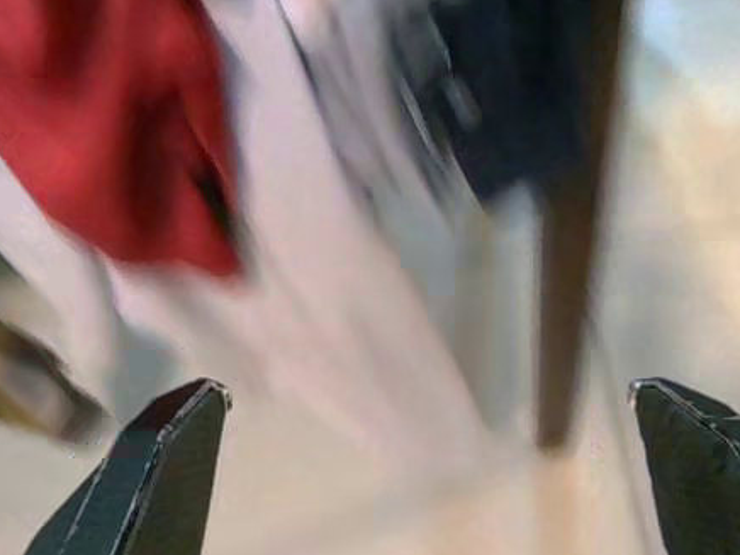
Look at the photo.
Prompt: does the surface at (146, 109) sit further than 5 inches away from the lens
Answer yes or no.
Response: yes

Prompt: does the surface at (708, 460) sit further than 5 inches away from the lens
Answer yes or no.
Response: no

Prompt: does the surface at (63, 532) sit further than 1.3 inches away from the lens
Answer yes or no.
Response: yes

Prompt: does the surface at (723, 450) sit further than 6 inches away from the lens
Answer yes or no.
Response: no

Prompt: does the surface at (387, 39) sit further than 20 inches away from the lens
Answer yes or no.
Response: no

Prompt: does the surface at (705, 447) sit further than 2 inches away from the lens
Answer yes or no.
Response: yes

